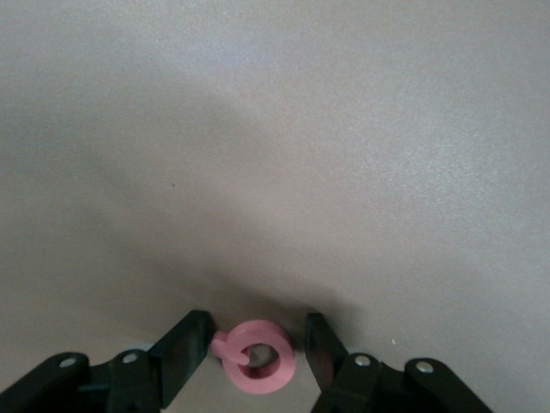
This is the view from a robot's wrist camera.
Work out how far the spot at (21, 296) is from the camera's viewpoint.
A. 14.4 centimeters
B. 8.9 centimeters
A

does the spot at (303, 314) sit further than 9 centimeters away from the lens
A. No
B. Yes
B

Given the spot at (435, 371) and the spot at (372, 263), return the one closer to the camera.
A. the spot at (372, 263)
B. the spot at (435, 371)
B

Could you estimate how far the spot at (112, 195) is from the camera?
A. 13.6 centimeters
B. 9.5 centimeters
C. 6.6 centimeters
A

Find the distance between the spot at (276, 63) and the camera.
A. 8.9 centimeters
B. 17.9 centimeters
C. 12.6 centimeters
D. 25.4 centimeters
C

